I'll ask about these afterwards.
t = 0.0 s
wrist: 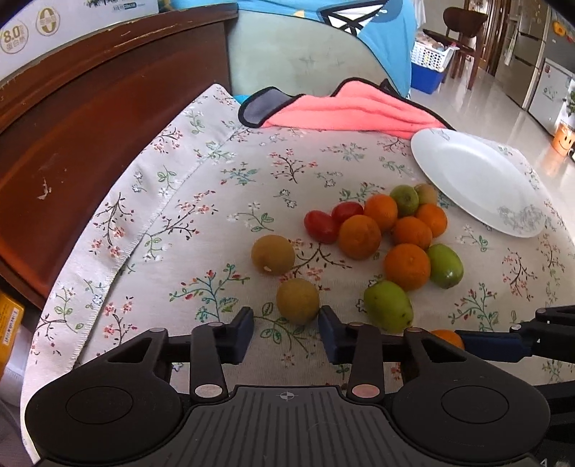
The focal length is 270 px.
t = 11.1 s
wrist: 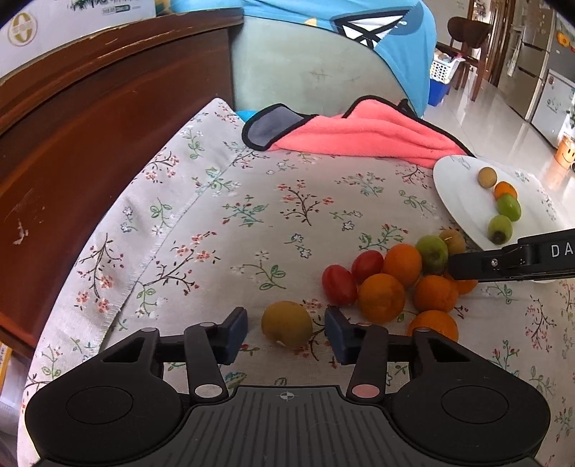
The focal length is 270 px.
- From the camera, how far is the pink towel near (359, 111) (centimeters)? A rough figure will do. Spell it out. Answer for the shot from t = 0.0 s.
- Thirty-two centimetres
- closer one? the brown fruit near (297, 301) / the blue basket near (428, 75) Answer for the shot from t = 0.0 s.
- The brown fruit
